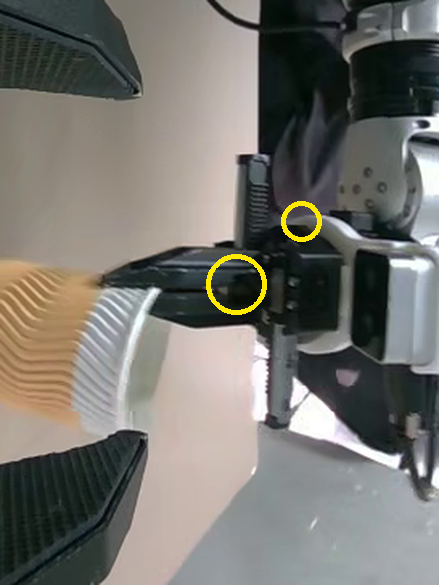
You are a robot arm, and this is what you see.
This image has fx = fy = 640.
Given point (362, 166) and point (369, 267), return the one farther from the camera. Point (362, 166).
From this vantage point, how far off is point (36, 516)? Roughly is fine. Approximately 83 mm.
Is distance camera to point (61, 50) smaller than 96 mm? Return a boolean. True
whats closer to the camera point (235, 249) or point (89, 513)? Point (89, 513).
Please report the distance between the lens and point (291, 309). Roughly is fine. Approximately 279 mm.
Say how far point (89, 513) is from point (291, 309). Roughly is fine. Approximately 201 mm.
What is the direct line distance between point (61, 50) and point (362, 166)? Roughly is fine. Approximately 281 mm.
